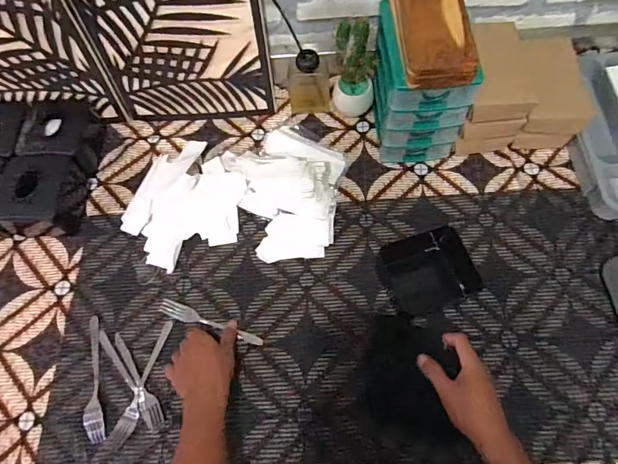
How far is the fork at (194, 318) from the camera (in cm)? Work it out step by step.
Edges: (160, 305), (263, 343)
True size: about 18.3 cm
Size in the image = sqrt((263 - 160)^2 + (343 - 305)^2) = 110 px
Focal length: about 420 px
Depth = focal length * true size / size in the image = 420 * 18.3 / 110 = 69.9 cm
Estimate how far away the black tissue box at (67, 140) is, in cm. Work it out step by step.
Edges: (22, 124), (102, 147)
True size: about 16.2 cm
Size in the image = sqrt((102 - 22)^2 + (147 - 124)^2) = 83 px
Depth = focal length * true size / size in the image = 420 * 16.2 / 83 = 82.0 cm
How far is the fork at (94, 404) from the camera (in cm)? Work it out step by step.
Edges: (91, 317), (98, 443)
True size: about 19.8 cm
Size in the image = sqrt((98 - 91)^2 + (443 - 317)^2) = 126 px
Depth = focal length * true size / size in the image = 420 * 19.8 / 126 = 66.0 cm
